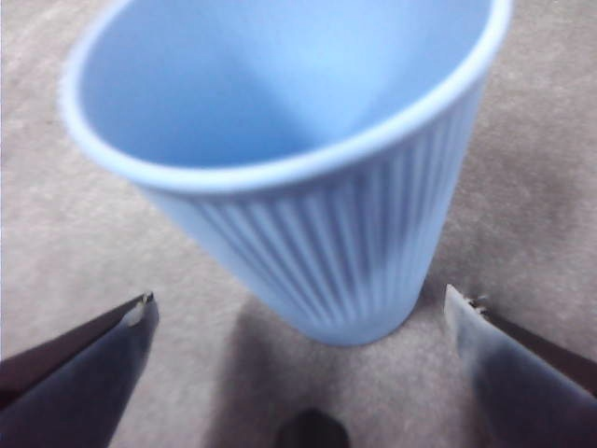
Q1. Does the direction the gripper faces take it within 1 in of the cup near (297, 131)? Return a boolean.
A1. false

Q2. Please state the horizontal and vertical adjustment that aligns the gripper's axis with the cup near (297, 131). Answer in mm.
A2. 3 mm to the left; 50 mm up.

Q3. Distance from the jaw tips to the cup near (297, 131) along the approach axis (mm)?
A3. 26 mm.

